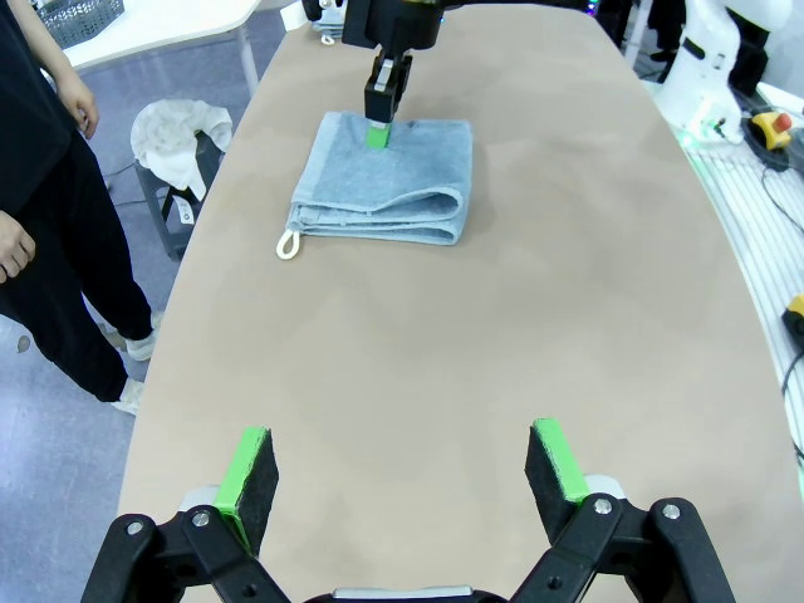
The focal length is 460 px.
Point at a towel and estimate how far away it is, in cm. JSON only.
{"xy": [403, 191], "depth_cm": 46.3}
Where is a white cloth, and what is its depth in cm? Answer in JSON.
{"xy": [166, 126], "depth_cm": 120.2}
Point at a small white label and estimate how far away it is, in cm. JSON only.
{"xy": [185, 212], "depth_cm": 135.5}
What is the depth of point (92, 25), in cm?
82.5
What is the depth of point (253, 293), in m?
0.402
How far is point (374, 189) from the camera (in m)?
0.466
